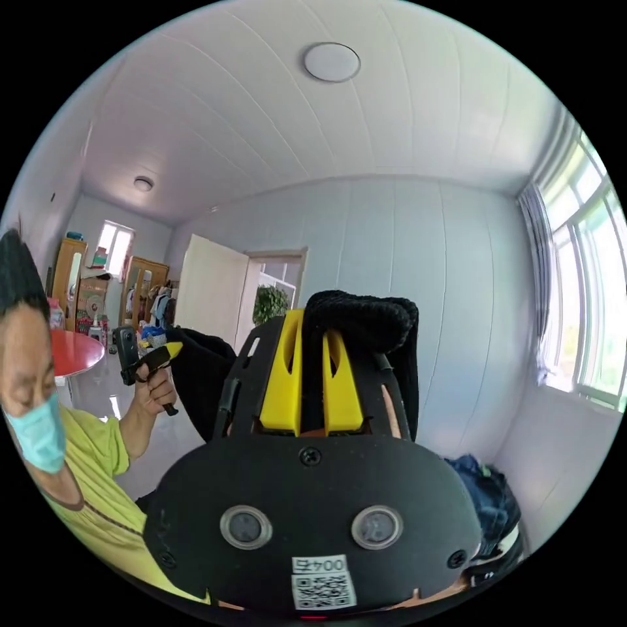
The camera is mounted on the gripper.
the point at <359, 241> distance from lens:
2.00m
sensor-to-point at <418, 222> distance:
1.72m
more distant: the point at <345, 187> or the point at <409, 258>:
The point at <345, 187>
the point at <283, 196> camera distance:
2.58m
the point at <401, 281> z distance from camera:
1.76m
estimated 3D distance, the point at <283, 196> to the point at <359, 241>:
1.60m
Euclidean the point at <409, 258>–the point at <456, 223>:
0.76m
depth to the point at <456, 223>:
1.53m
